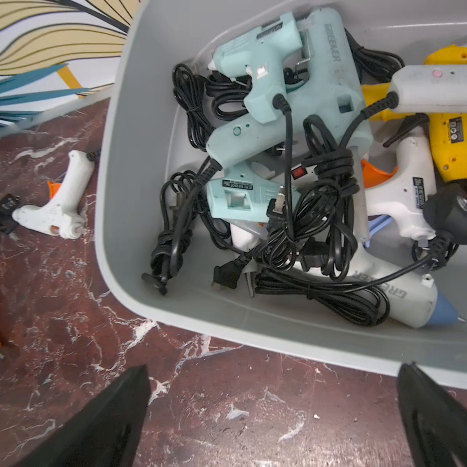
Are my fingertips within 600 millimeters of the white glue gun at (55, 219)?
yes

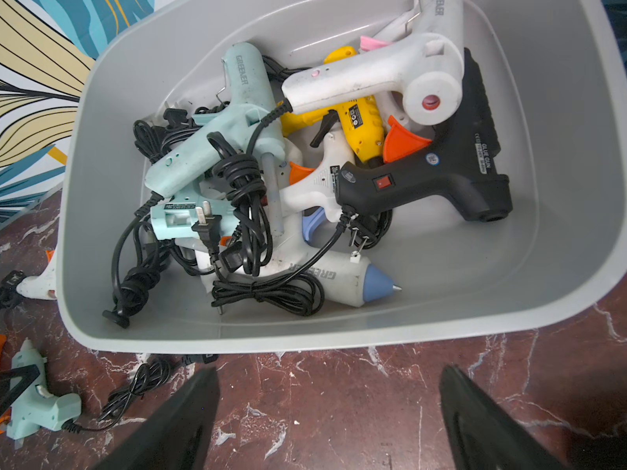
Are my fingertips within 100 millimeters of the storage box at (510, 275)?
no

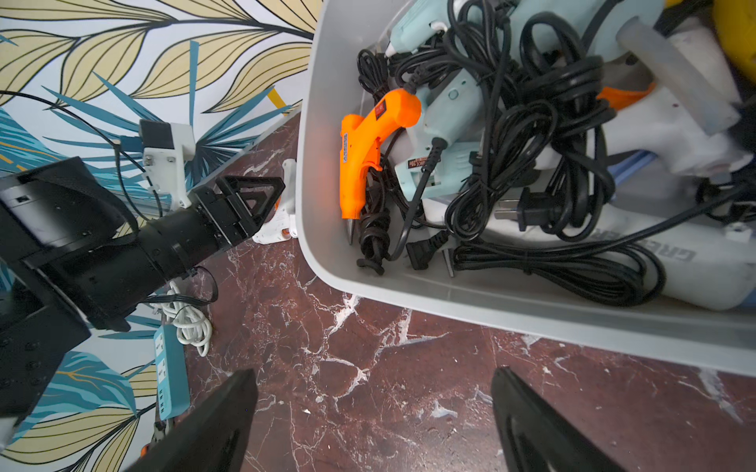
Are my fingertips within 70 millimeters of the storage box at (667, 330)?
no

